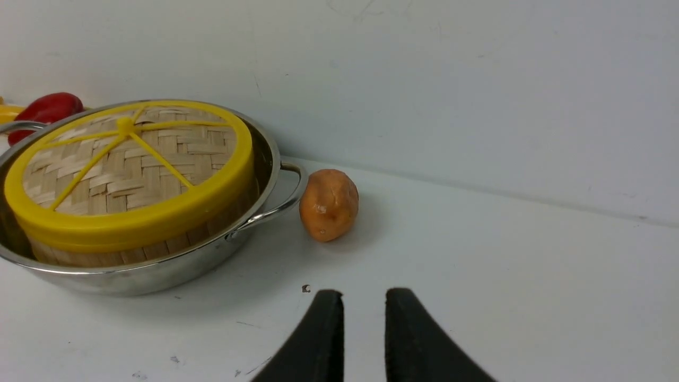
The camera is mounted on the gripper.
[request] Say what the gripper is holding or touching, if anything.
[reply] Nothing; the gripper is empty.
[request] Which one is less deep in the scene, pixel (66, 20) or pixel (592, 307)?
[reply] pixel (592, 307)
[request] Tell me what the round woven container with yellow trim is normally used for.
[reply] It looks like a bamboo steamer, which is normally used for steaming food such as dumplings or buns.
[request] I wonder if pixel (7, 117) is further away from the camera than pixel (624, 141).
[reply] yep
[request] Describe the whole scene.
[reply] A shiny metal pan with two handles sits at the left of a white surface, holding a round woven steamer with yellow trim. A brownish-orange, rounded object lies just to the right of the pan, and a red item is partly visible behind it at the far left. Two dark gripper fingers reach in from the bottom edge, and a plain white wall fills the background.
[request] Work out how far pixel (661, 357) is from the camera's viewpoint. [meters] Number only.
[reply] 0.394
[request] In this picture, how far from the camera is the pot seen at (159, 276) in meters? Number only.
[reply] 0.376
